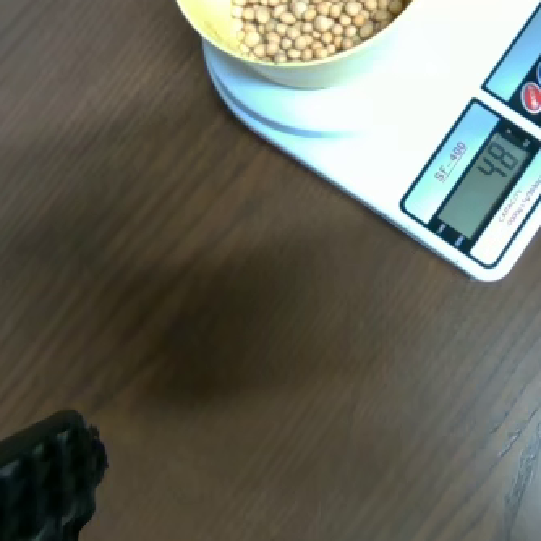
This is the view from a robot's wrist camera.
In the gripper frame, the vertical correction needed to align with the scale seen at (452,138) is 1.3 cm up.
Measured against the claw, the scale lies right.
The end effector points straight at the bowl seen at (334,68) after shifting 0.6 cm left and 4.8 cm up.
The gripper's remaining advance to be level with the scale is 18.8 cm.
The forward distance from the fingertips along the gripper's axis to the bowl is 16.2 cm.
